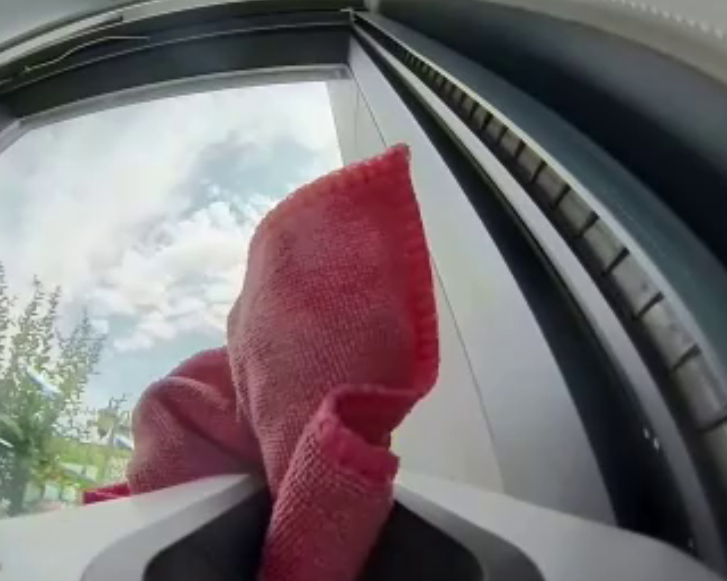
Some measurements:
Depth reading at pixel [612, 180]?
approx. 3.5 in
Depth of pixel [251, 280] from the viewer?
approx. 3.8 in
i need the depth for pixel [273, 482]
approx. 3.2 in
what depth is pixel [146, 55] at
approx. 17.0 in
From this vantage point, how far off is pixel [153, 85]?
approx. 19.1 in
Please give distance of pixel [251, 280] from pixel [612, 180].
approx. 4.4 in
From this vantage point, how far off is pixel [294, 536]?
approx. 2.7 in
